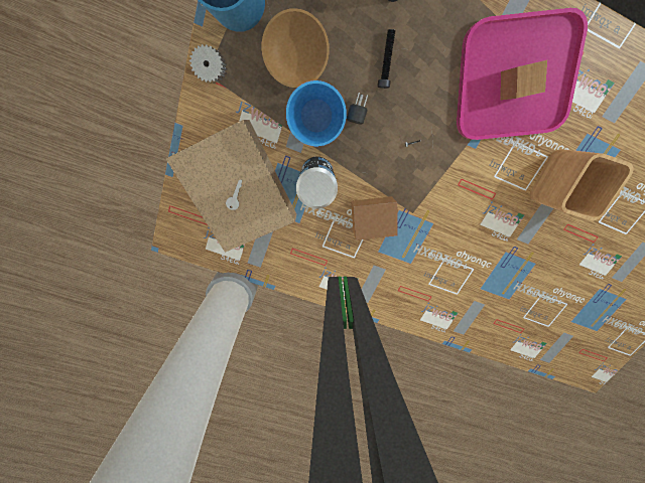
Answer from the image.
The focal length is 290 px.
<question>Is the cup located at 315,113 or pixel 4,11 the nearer one?</question>
<answer>The closer one is the cup located at 315,113.</answer>
<question>depth of the box located at 220,178</question>
<answer>Depth: 44.9 centimeters.</answer>
<question>I want to know how far the bolt located at 387,60 is from the camera.</question>
<answer>Looks like 41.9 centimeters.</answer>
<question>For the block located at 374,217 and the can located at 316,183, which is farther from the camera?</question>
<answer>The block is deeper.</answer>
